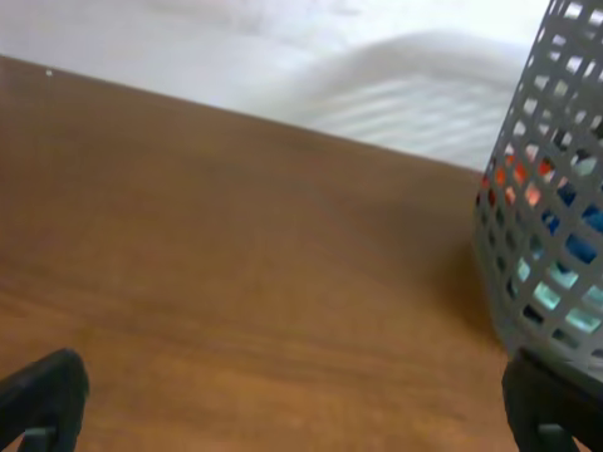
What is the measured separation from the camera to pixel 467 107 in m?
0.569

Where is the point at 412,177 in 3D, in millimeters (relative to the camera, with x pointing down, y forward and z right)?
(-66, 553, 151)

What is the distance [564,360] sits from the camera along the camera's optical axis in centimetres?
29.5

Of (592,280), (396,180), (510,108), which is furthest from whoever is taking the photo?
(396,180)

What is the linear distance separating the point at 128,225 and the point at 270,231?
13.1cm

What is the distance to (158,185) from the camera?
1.417 ft

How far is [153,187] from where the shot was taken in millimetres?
428

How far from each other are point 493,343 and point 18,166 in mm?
482

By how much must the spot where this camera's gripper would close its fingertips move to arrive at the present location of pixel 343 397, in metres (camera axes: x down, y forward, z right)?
(0.082, 0.180, 0.028)

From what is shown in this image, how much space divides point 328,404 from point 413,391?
0.065 meters

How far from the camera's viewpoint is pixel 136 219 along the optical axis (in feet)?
1.254

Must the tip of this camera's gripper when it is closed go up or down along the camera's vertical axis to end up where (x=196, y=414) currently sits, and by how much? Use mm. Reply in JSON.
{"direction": "down", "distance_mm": 81}

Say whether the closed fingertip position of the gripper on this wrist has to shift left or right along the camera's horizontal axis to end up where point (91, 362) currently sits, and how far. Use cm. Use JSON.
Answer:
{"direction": "left", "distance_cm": 13.6}

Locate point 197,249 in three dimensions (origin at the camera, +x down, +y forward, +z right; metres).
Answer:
(0.021, 0.365, -0.092)

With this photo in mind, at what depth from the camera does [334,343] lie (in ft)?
1.017

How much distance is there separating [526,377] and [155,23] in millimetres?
631

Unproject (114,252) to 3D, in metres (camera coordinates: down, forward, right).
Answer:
(0.023, 0.343, -0.156)

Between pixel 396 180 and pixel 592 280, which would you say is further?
pixel 396 180

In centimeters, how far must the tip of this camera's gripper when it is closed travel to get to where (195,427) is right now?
18.2

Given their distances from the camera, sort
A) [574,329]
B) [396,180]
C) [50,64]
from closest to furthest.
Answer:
[574,329] < [396,180] < [50,64]

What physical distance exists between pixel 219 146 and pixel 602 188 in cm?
41.3

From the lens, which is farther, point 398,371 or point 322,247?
point 322,247

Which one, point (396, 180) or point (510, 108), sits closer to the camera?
point (510, 108)

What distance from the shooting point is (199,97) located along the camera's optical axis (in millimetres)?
623

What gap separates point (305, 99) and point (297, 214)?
0.239 m

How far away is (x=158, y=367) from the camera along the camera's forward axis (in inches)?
10.57

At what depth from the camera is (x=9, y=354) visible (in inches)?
10.10
